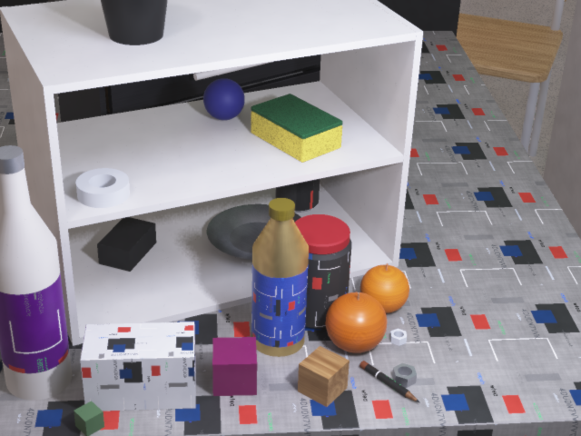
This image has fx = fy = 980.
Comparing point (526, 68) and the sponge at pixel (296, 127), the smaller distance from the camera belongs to the sponge at pixel (296, 127).
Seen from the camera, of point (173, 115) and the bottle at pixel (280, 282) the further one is point (173, 115).
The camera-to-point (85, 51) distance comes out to 110 cm.
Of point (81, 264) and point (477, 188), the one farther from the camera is point (477, 188).
